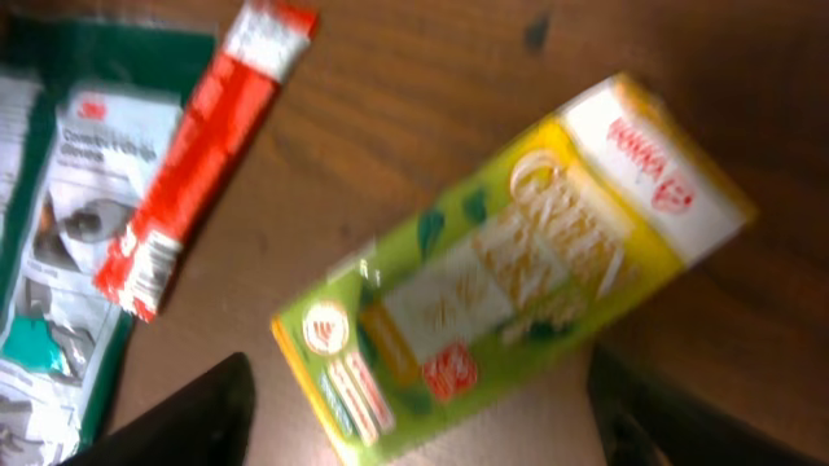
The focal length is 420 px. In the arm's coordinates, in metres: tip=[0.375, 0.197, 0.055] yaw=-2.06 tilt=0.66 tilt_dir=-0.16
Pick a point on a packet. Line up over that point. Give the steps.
Packet: at (600, 205)
Spot straight below the gripper: (433, 369)
Offset right in the picture ~ 0.047 m
Offset up in the picture ~ 0.045 m
Picture right, in the arm's axes = (cos(yaw), sin(yaw)) = (cos(-2.06), sin(-2.06)) = (-0.470, -0.883)
Picture up, in the arm's axes = (-sin(yaw), cos(yaw)) = (0.883, -0.470)
Move = offset right * picture right + offset up * picture up = 0.047 * (-0.470, -0.883) + 0.045 * (0.883, -0.470) = (0.018, -0.063) m
New position = tip + move = (0.375, 0.197) + (0.018, -0.063) = (0.393, 0.134) m
Length of the move = sqrt(0.018**2 + (-0.063)**2) = 0.066 m
Lined up already (within 0.02 m)? 0.066 >= 0.02, so no
